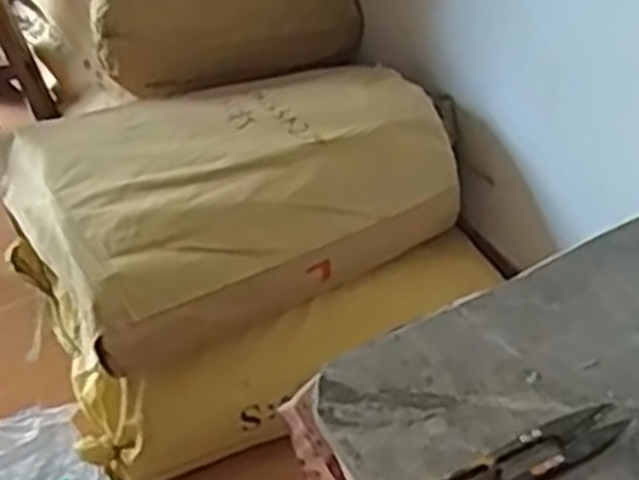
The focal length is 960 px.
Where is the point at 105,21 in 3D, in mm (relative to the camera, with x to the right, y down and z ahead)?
(-320, -327, 1475)

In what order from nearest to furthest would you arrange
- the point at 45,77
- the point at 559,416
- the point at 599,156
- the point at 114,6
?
the point at 559,416 → the point at 114,6 → the point at 599,156 → the point at 45,77

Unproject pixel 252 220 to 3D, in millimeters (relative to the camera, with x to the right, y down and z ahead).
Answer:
(-90, -26, 1308)

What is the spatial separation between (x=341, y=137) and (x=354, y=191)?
0.083 metres

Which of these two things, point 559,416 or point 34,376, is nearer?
point 559,416

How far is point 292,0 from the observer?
162.2 centimetres

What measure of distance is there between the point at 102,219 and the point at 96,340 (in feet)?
0.570

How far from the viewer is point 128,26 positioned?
1.461m

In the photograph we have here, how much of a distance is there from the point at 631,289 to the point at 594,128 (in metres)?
1.316

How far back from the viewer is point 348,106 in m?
1.422

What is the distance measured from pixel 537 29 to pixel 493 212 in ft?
1.475

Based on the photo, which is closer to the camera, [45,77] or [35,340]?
[35,340]

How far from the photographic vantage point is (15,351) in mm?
1591

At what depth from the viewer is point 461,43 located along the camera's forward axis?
1793 millimetres

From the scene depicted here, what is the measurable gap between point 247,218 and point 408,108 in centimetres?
30.5

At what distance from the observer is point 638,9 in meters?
1.725

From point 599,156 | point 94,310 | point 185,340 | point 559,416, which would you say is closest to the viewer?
point 559,416

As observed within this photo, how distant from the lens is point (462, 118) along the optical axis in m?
1.512

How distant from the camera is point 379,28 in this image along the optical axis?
177.2cm

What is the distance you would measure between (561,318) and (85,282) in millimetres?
805

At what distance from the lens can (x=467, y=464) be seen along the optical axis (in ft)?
1.469

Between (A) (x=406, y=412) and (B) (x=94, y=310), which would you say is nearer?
(A) (x=406, y=412)

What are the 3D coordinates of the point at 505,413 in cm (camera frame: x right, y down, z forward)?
(9.4, 8.8, 48.0)
